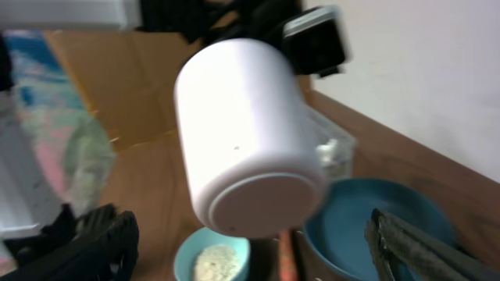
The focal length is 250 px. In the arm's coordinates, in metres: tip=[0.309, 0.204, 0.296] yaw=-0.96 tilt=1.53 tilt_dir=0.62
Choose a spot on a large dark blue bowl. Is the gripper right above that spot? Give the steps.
Large dark blue bowl: at (333, 229)
Where the gripper would land: below the image
Gap right in the image ≈ 0.084 m
Gap up in the image ≈ 0.250 m
Image right, in the arm's axes = (cos(yaw), sin(yaw)) = (cos(-0.96), sin(-0.96)) = (0.574, -0.819)
Image up, in the arm's axes = (-sin(yaw), cos(yaw)) = (0.819, 0.574)
Move = gap right × image right + gap up × image up = 0.084 × (0.574, -0.819) + 0.250 × (0.819, 0.574) = (0.253, 0.075) m
New position = tip + move = (0.309, 0.204) + (0.253, 0.075) = (0.562, 0.279) m
Distance to move = √(0.253² + 0.075²) = 0.264 m
Lined up (within 0.02 m)? 0.264 ≥ 0.02, so no
